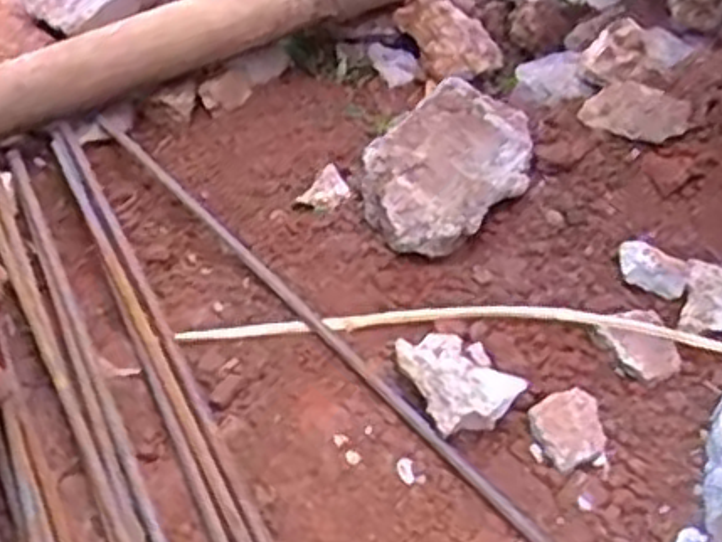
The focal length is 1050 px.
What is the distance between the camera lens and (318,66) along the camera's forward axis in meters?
0.78

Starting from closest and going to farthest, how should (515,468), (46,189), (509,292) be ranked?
(515,468), (509,292), (46,189)

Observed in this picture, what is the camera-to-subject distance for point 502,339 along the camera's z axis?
0.60 metres

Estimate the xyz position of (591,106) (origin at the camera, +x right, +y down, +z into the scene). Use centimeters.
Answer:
(14.9, -10.6, 67.9)

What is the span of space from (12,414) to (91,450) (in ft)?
0.19

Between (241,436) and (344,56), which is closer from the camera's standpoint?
(241,436)

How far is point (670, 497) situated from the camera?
0.55 meters

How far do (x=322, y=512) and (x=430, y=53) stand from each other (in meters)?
0.35

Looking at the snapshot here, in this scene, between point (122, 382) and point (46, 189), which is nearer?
point (122, 382)

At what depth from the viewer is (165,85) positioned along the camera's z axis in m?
0.74

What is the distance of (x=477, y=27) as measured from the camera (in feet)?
2.41

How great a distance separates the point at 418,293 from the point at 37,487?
0.24m

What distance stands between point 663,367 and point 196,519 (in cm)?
26.6

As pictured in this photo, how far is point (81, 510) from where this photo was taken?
565 mm

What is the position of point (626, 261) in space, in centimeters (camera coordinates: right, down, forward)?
(15.2, -0.6, 60.7)

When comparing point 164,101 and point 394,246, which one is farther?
point 164,101

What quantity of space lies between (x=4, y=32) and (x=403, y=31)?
306 mm

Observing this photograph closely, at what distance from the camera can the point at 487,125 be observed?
2.100 feet

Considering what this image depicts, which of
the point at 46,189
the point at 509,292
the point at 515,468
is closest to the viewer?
the point at 515,468

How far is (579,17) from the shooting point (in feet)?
2.40

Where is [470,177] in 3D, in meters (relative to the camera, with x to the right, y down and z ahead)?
(0.065, -0.056, 0.629)

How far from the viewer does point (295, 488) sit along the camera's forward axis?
556mm

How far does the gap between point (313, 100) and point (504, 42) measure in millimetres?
142
